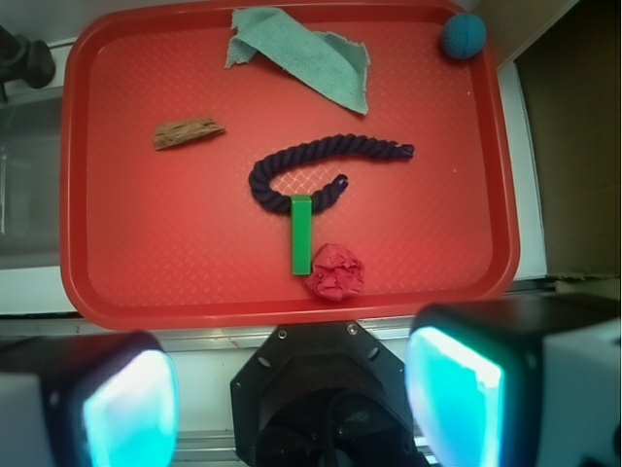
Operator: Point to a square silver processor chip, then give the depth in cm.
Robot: not in frame
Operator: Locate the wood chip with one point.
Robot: (x=188, y=133)
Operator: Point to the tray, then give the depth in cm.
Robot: (x=118, y=253), 28 cm
